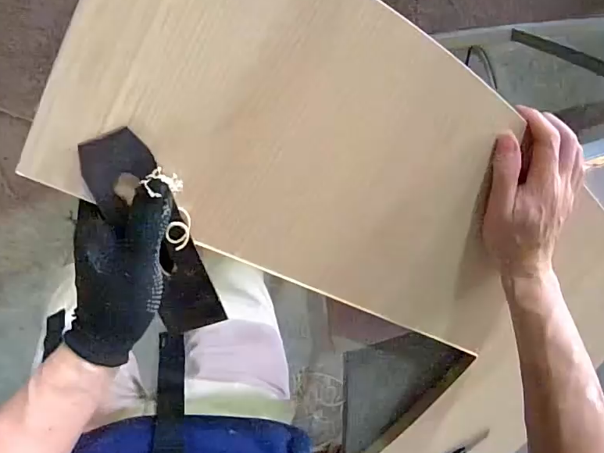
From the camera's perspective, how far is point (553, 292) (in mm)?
387

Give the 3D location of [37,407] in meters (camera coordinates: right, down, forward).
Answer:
(-0.185, 0.135, 0.294)

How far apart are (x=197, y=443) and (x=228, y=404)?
0.228ft

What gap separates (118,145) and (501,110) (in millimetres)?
303

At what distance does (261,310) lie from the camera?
26.82 inches

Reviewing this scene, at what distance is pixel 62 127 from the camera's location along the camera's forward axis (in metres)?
0.28

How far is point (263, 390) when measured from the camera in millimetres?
573

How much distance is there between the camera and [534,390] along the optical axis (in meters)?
0.38

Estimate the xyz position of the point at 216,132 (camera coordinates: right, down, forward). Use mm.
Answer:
(-56, -63, 315)

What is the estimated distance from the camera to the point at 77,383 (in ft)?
1.01

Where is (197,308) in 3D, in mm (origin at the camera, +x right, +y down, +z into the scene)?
(-81, 65, 371)

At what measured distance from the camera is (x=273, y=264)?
14.79 inches

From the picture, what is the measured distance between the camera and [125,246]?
309mm

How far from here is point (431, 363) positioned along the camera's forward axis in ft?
1.65
